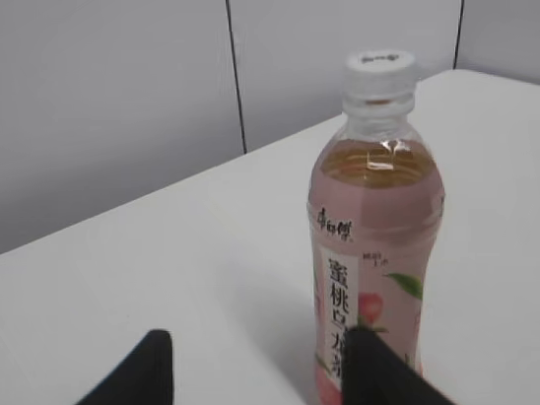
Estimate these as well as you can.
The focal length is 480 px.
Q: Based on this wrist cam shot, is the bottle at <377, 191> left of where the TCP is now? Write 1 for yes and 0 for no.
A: 0
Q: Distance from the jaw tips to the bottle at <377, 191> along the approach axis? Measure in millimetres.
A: 98 millimetres
